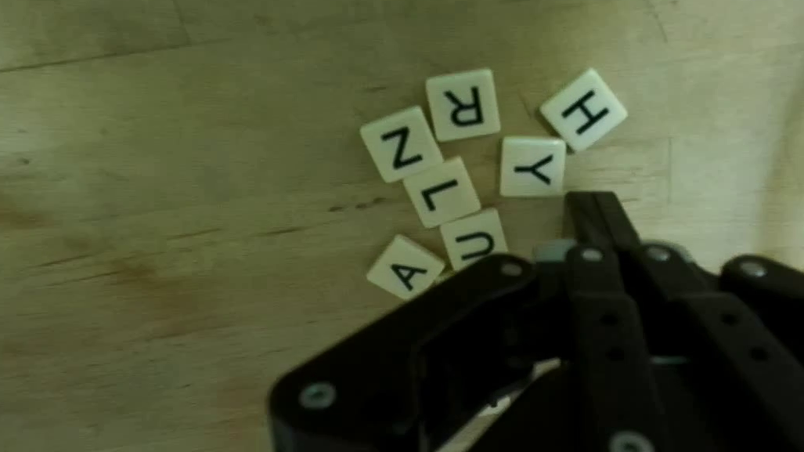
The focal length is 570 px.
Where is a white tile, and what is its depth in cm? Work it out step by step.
Location: (582, 112)
Edge pixels: (557, 132), (611, 91)
Span in pixels = sqrt((611 - 557)^2 + (132 - 91)^2) = 68 px
True span ≈ 1.9 cm
Depth = focal length * true span / span in pixels = 570 * 1.9 / 68 = 15.9 cm
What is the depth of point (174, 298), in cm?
18.7
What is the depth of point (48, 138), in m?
0.162
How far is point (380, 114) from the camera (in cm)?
16.5
